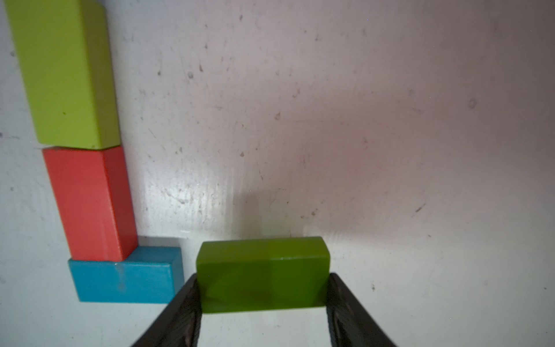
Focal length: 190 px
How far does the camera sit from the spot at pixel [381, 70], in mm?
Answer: 98 mm
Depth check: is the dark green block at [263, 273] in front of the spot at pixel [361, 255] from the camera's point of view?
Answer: Yes
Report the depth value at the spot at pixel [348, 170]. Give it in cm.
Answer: 11.3 cm
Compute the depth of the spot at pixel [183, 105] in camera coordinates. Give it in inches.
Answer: 4.0 in
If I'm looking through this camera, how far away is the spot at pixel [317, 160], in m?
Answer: 0.111 m
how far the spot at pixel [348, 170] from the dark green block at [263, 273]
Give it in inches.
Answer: 2.8 in
